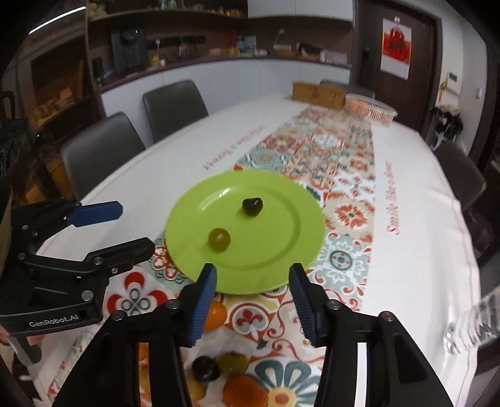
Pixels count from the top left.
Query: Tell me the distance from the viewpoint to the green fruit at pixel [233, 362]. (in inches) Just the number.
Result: 5.3
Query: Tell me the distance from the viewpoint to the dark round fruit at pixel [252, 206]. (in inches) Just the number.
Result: 10.6
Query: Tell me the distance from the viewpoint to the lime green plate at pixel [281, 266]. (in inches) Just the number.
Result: 8.4
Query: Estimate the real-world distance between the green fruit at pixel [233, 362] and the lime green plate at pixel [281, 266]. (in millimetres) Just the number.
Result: 118
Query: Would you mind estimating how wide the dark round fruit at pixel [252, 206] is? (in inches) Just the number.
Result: 1.2
